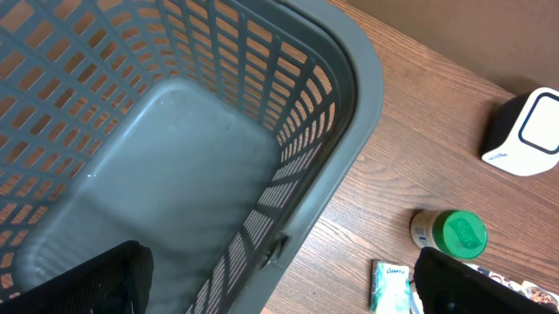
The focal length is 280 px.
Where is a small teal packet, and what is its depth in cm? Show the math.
Pixel: (390, 275)
Edges: (372, 287), (409, 287)
Size in the image = 409 - 372 = 37 px
Physical size: about 5.3 cm
Distance = focal length * physical size / size in the image = 280 * 5.3 / 37 = 40.1 cm
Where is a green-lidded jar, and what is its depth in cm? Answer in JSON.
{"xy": [449, 230], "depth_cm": 38.3}
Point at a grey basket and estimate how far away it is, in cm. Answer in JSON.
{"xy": [190, 105], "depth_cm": 43.7}
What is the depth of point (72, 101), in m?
0.310
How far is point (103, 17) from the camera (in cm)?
27.7
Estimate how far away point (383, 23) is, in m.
0.536
